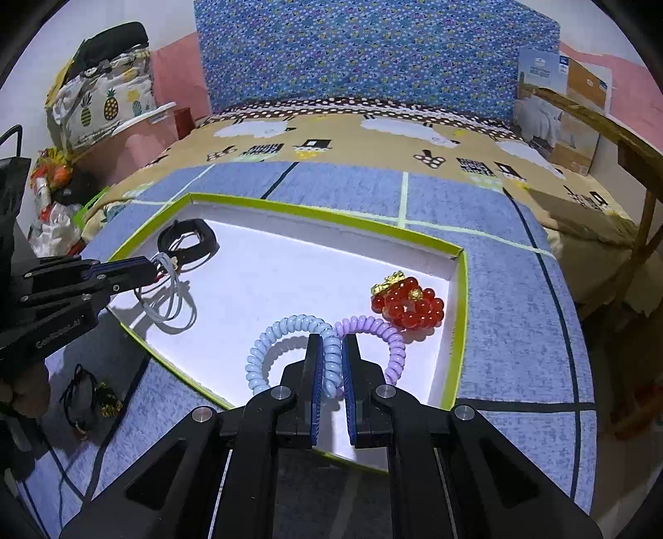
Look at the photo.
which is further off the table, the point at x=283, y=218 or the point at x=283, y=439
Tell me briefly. It's the point at x=283, y=439.
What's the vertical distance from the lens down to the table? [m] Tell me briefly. The camera is at 0.141 m.
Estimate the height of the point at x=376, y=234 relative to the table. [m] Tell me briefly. Its height is 0.021 m.
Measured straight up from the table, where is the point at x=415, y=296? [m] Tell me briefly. It's 0.019 m up.
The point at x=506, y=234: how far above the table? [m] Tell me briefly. Its height is 0.000 m.
